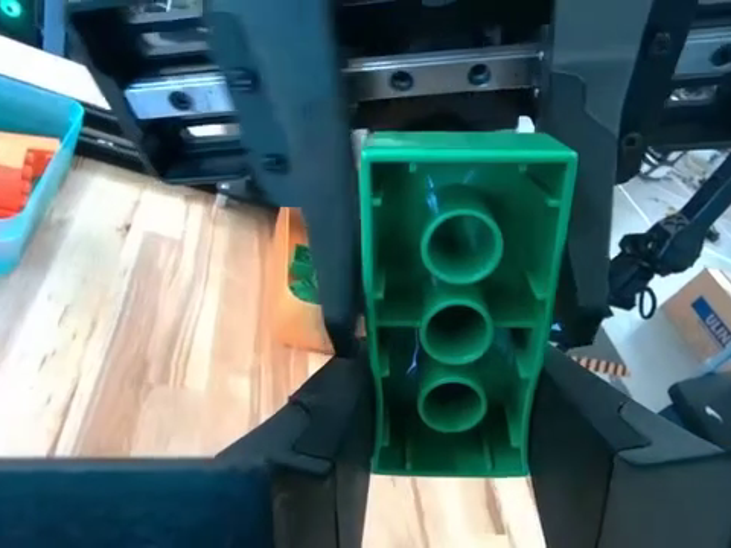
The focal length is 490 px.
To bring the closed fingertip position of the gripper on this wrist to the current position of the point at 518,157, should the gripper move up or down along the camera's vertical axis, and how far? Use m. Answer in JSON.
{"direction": "up", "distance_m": 0.037}

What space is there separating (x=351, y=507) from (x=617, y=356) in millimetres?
2822

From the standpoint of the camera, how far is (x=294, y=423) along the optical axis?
0.068 meters

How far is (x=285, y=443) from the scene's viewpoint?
0.205 ft

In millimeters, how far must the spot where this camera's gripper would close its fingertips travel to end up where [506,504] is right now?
406

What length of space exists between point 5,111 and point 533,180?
1.858 ft

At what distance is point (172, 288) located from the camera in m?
0.466

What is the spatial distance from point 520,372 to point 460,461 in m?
0.026

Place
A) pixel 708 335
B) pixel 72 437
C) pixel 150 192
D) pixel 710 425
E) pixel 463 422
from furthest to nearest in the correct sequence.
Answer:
1. pixel 708 335
2. pixel 710 425
3. pixel 150 192
4. pixel 72 437
5. pixel 463 422

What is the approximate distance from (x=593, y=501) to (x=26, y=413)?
383 mm

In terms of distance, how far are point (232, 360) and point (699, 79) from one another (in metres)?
0.396

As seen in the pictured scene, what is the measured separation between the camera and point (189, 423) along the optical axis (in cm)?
38.2

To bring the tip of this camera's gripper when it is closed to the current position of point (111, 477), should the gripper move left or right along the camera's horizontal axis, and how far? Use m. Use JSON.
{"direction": "left", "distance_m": 0.036}

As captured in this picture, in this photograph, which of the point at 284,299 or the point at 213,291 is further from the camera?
the point at 213,291

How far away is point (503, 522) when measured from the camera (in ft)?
1.415

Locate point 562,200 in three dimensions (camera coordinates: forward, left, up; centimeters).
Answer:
(7.2, -2.9, 1.1)

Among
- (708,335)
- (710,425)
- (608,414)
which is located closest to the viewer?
(608,414)

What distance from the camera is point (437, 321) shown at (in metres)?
0.093

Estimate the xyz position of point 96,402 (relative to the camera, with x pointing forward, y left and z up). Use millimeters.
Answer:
(365, 192, -92)

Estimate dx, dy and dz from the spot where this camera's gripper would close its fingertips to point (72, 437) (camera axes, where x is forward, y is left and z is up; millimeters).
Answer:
(234, 214, -90)

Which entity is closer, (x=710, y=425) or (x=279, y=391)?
(x=279, y=391)

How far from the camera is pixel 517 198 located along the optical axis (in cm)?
8.1

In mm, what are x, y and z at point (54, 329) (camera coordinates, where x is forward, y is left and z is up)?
(392, 237, -43)

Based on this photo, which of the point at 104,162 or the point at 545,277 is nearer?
the point at 545,277

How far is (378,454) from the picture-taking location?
0.099 m

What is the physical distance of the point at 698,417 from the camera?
1.210 meters

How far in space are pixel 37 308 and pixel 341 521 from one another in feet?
1.353
